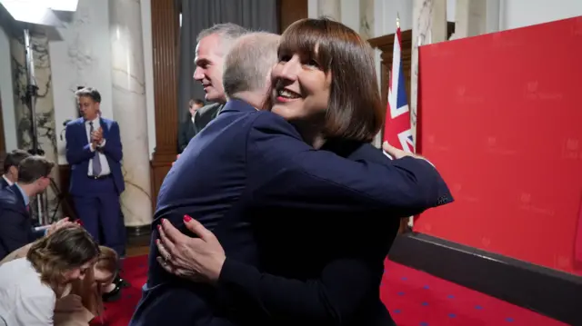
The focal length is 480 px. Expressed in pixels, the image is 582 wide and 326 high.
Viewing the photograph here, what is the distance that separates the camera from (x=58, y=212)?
5.51 m

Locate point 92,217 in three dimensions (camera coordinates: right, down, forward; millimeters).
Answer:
(-1745, 479, 4246)

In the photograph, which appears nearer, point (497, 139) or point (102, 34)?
point (497, 139)

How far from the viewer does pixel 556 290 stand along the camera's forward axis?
3.28 metres

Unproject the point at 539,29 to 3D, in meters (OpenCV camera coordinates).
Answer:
(1.72, -0.93, 3.35)

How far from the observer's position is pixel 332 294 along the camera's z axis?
941mm

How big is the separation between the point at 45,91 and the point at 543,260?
498 centimetres

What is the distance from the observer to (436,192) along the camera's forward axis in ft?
3.20

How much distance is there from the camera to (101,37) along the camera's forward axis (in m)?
5.72

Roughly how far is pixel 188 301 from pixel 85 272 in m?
1.82

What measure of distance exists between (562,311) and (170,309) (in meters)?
3.13

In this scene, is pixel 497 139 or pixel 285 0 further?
pixel 285 0

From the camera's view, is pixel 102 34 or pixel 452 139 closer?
pixel 452 139

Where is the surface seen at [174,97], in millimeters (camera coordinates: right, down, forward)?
(-1478, -828, 6113)

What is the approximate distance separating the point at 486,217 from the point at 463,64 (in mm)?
1264

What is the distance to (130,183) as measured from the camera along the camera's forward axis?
17.7ft

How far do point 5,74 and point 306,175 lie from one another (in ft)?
17.8

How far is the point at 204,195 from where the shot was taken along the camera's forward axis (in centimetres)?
98

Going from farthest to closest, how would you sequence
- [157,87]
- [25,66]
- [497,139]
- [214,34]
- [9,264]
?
[157,87] → [25,66] → [497,139] → [9,264] → [214,34]

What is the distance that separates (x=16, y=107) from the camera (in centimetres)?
518

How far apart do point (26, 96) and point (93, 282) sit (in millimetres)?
3103

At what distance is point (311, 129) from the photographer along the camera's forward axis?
114 cm

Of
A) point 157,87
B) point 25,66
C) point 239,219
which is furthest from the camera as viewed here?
point 157,87
